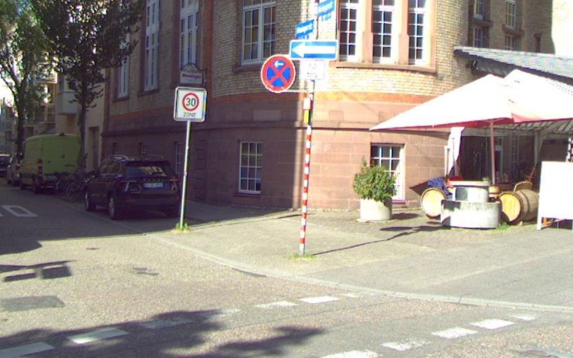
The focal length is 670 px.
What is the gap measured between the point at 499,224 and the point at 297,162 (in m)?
5.99

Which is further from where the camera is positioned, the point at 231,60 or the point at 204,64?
the point at 204,64

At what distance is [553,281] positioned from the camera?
921cm

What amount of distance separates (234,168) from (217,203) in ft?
4.27

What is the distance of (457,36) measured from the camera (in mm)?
19574

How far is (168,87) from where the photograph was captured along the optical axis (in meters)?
25.2

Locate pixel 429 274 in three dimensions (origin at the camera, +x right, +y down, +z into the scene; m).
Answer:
(1.93, 1.26, 9.56)

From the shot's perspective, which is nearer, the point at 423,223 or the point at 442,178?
the point at 423,223

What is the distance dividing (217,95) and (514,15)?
12.9m

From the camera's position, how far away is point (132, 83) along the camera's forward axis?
1151 inches

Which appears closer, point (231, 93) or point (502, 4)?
point (231, 93)

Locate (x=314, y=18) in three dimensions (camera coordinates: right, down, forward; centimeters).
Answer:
(75, -420, 1837)

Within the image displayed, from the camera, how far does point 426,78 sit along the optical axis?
1887 centimetres

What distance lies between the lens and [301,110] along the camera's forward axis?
18.5m

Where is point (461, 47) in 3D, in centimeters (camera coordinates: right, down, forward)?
(492, -362, 1972)

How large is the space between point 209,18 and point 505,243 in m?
12.7

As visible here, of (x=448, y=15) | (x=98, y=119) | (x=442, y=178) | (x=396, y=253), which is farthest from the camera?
(x=98, y=119)

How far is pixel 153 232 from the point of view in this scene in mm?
13836

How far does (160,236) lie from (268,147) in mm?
6393

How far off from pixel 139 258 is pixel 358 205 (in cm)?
936

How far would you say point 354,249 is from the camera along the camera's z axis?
37.8ft

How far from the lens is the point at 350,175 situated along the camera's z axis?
60.2 ft

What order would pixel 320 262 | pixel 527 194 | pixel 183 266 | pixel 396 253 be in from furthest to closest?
pixel 527 194 → pixel 396 253 → pixel 320 262 → pixel 183 266
